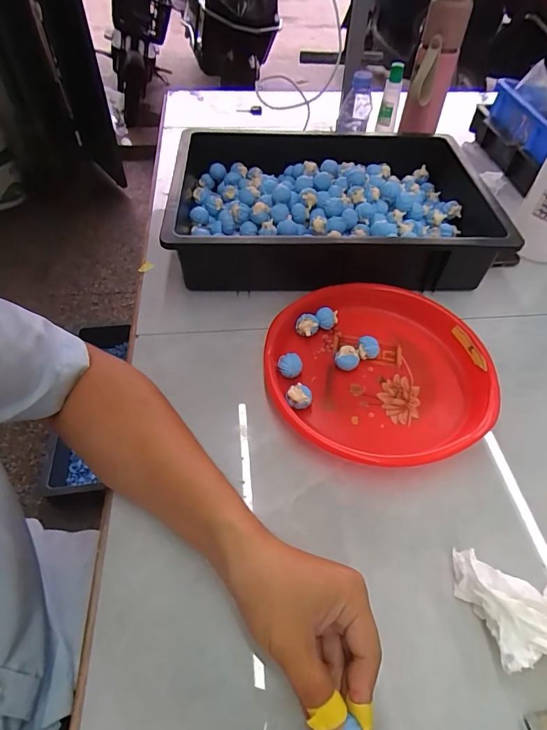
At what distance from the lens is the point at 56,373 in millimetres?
356

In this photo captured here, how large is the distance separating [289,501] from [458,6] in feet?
2.363

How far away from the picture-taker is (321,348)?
0.510 m

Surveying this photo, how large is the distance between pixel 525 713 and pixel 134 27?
277.4cm

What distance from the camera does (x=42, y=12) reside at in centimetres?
168.6

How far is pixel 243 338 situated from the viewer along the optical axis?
1.691 ft

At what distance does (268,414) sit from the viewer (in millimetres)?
448

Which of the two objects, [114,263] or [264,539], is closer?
[264,539]

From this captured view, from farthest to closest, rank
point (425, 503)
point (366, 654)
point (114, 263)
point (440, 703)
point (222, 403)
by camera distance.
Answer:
point (114, 263) → point (222, 403) → point (425, 503) → point (440, 703) → point (366, 654)

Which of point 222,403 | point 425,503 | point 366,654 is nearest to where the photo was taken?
point 366,654

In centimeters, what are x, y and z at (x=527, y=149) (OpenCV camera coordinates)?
(44.5, -37.9, 72.8)

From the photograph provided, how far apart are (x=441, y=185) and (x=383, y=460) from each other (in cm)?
50.5

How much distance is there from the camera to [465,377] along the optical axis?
468 mm

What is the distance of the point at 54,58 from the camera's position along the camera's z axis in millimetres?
1831

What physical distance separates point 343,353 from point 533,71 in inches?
29.56

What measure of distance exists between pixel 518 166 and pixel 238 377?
656 mm

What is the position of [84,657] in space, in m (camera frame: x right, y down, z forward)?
(-0.144, 0.223, 0.316)

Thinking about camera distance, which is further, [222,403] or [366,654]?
[222,403]

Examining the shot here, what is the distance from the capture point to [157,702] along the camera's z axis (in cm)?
29.8

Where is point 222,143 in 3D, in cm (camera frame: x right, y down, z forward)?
(-8.6, -37.6, 70.5)

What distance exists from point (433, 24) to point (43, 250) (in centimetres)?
175.1

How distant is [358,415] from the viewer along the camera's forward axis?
0.453 m

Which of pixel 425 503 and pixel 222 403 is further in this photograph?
pixel 222 403
